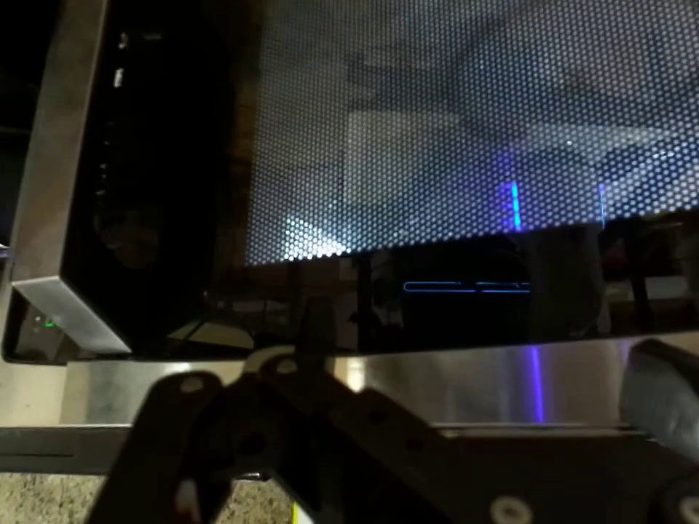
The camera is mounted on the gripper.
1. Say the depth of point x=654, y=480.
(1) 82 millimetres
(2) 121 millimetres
(1) 82 millimetres
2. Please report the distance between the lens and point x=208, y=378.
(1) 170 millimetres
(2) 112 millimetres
(2) 112 millimetres
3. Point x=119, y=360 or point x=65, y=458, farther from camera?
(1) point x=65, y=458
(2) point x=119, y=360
(1) point x=65, y=458
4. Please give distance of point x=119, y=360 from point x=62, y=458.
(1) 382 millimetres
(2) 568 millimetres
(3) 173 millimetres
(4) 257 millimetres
(2) 568 millimetres
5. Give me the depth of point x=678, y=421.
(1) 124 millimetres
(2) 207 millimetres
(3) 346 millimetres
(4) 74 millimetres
(1) 124 millimetres
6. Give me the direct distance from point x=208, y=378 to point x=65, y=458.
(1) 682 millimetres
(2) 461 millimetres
(1) 682 millimetres
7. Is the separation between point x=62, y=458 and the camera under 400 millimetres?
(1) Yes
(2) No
(2) No
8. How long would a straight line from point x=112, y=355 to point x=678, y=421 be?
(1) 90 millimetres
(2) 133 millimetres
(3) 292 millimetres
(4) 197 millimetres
(4) 197 millimetres
